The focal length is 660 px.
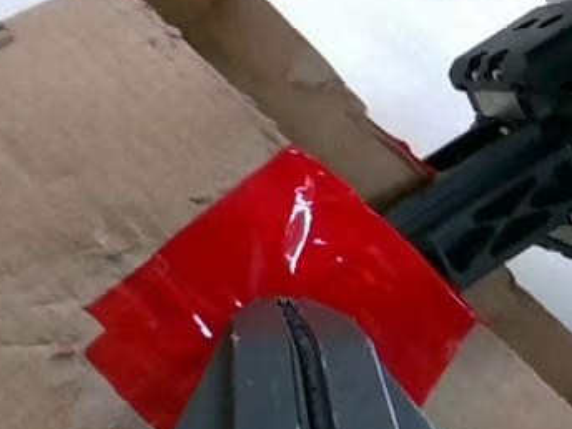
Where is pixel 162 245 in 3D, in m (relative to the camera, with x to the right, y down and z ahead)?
(-0.021, 0.005, 0.111)

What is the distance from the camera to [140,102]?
125mm

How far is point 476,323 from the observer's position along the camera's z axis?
132 mm

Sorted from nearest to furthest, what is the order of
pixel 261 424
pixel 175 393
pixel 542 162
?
pixel 261 424
pixel 175 393
pixel 542 162

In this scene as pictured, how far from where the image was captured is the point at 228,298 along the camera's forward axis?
11.0 centimetres

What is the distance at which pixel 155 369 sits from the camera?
0.323ft

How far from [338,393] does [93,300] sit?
5.0 cm

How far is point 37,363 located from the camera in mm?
92

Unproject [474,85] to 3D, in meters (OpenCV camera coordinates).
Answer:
(0.046, -0.032, 0.168)

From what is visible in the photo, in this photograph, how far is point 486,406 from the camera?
0.12m

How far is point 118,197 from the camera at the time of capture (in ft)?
0.37

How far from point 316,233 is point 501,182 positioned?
4.8 centimetres

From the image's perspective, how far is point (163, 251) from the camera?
111 millimetres

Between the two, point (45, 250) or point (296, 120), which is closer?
point (45, 250)

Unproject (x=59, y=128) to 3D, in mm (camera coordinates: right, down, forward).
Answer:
(-41, -15, 117)

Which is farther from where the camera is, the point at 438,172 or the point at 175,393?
the point at 438,172

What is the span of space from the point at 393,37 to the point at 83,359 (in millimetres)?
200

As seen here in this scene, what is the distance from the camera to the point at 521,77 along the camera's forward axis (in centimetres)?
15.2

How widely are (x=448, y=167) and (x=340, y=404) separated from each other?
0.10m

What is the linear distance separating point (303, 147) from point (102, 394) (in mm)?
83

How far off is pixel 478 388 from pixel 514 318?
45 millimetres

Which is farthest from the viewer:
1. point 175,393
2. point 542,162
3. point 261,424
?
point 542,162

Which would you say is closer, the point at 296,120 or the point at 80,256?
the point at 80,256
